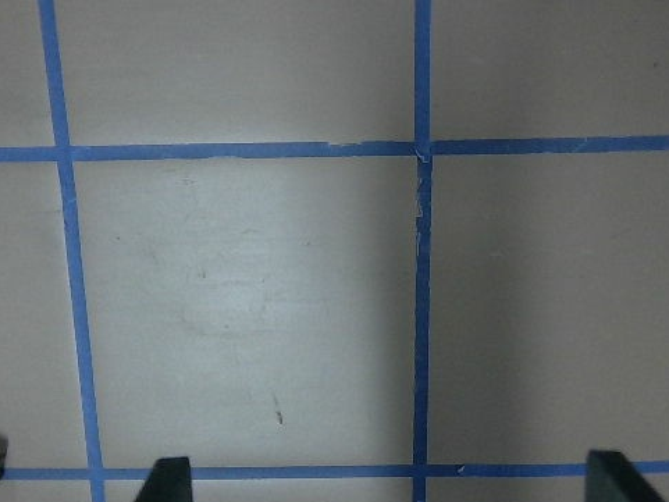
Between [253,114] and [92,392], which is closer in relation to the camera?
[253,114]

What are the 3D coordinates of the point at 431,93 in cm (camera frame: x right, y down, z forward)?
(6.4, -10.3, 42.0)

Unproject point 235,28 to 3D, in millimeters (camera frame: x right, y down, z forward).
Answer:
(-63, -143, 410)

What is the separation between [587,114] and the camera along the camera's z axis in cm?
42.2

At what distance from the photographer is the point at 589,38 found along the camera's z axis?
16.16 inches

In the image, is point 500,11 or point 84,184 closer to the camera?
point 500,11

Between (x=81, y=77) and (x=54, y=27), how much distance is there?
0.113 ft

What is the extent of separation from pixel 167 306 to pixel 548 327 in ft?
0.884

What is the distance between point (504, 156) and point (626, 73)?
3.68 inches

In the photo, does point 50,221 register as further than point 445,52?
Yes

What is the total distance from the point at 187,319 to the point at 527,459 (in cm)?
27.1

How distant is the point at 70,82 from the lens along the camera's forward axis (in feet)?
1.376

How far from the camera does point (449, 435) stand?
0.478m

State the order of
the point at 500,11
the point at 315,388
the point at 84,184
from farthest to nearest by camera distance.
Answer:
1. the point at 315,388
2. the point at 84,184
3. the point at 500,11

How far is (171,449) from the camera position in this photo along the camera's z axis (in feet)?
1.584

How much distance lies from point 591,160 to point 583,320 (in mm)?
113

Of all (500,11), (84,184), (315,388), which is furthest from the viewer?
(315,388)

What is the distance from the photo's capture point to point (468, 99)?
0.420 m

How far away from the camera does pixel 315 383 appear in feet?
1.539

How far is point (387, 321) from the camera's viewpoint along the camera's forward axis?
45.7 centimetres

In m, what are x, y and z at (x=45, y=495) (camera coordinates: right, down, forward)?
(-0.219, 0.186, 0.493)

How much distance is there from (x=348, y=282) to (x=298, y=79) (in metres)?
0.142

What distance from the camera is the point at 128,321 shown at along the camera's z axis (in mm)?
459
